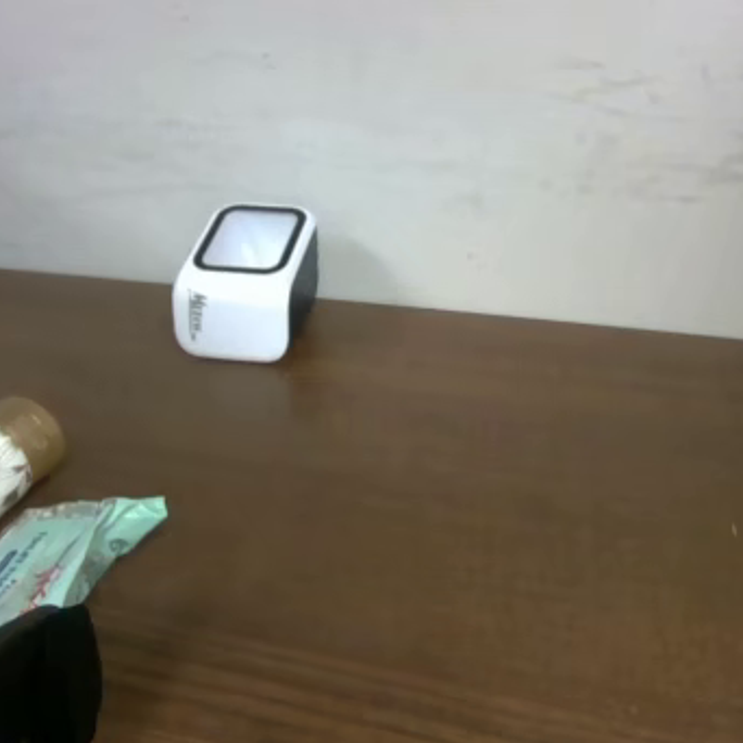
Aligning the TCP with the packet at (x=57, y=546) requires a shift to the left.
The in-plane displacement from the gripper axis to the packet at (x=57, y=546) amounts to 159 millimeters to the left and 115 millimeters down.
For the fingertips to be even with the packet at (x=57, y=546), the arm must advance 173 millimeters.
